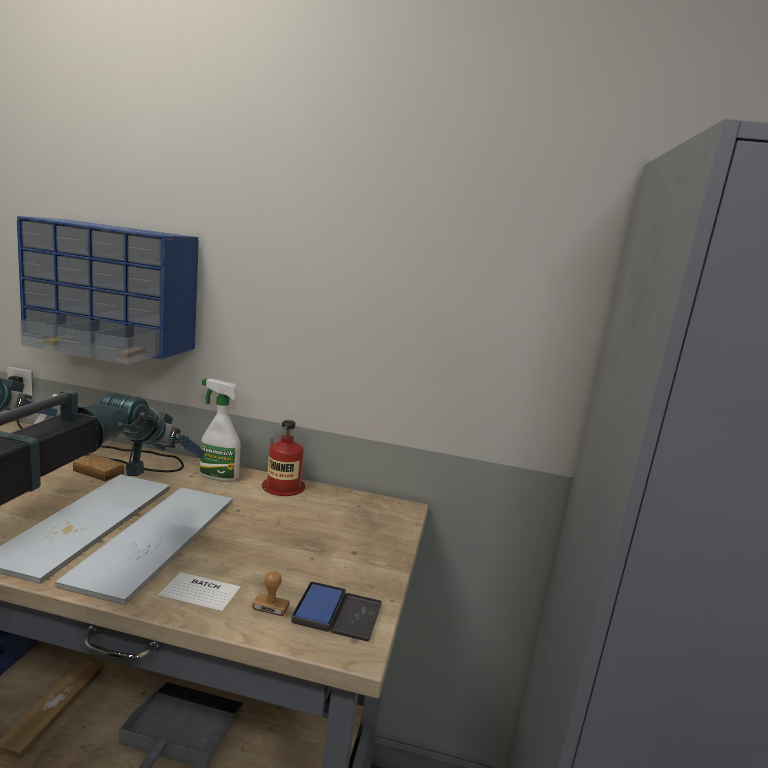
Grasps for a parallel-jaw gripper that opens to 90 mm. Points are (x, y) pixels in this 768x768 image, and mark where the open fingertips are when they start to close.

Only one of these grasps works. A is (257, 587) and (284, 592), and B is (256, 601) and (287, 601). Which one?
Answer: A

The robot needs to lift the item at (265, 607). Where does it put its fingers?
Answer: [[253, 591], [289, 584]]

